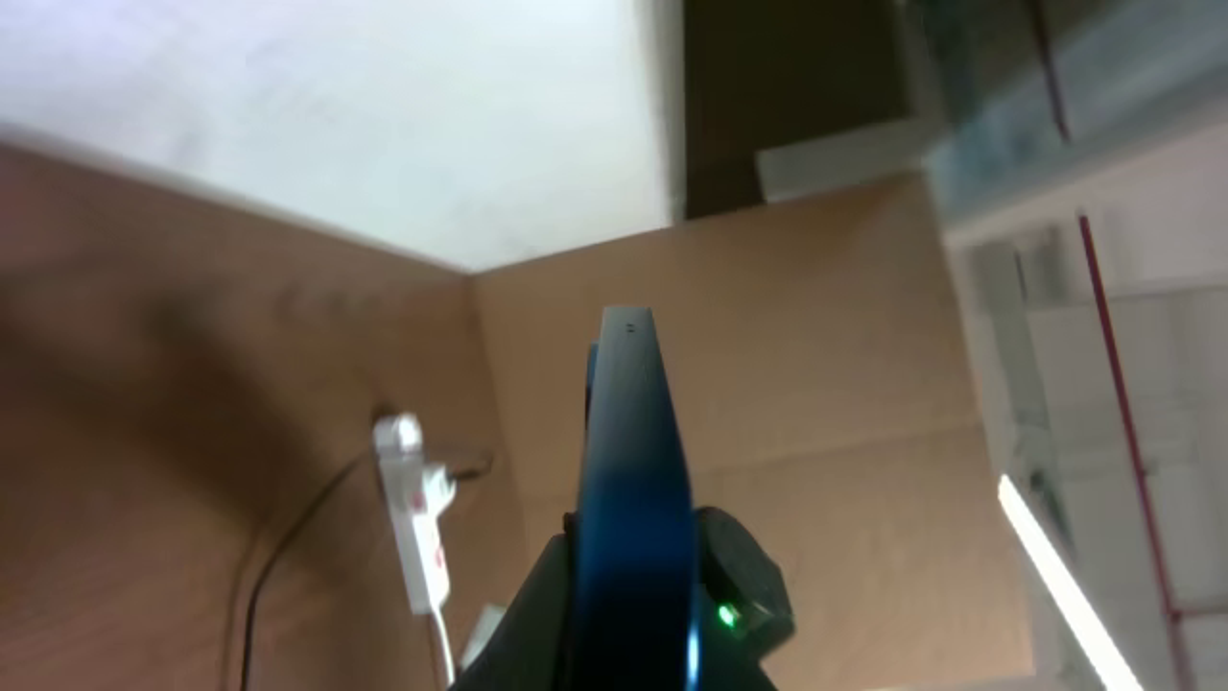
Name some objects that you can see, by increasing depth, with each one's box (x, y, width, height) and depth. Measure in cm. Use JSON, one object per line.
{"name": "white power plug", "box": [374, 415, 83, 199], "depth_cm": 63.4}
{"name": "fluorescent ceiling light", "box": [998, 476, 144, 215], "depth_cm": 254.4}
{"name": "red pipe", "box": [1078, 213, 115, 478], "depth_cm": 258.9}

